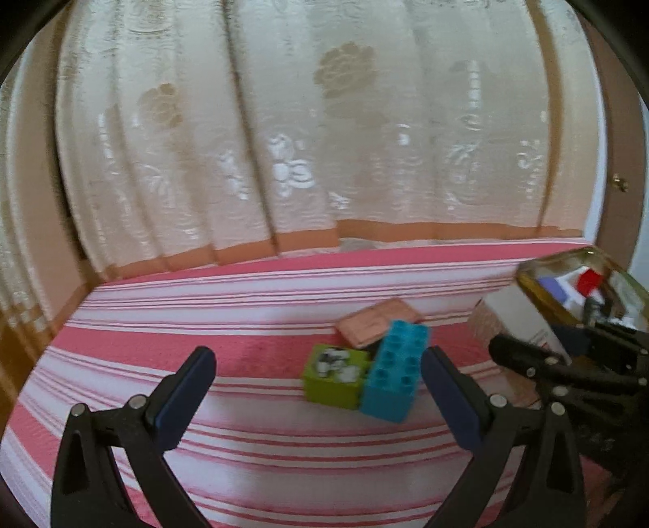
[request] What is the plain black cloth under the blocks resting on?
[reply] The cloth is pink and white striped, not plain black
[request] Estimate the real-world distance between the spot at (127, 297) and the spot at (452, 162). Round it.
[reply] 54 centimetres
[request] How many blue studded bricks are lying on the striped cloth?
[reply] Just one
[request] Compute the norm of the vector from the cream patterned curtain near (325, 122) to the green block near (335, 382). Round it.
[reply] 31 centimetres
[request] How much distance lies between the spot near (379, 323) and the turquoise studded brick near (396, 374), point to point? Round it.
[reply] 7 centimetres
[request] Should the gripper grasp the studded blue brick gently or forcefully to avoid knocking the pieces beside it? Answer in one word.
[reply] Gently
